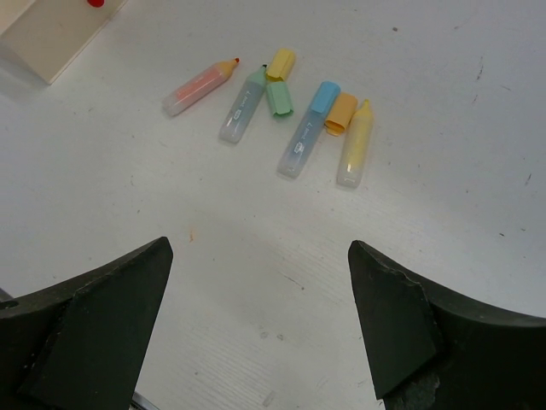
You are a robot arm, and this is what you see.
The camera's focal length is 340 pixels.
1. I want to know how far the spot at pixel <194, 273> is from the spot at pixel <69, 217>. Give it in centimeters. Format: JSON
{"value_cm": 14.9}
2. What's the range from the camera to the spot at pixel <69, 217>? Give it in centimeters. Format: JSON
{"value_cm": 34.7}
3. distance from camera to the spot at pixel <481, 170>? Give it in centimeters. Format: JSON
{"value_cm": 34.3}
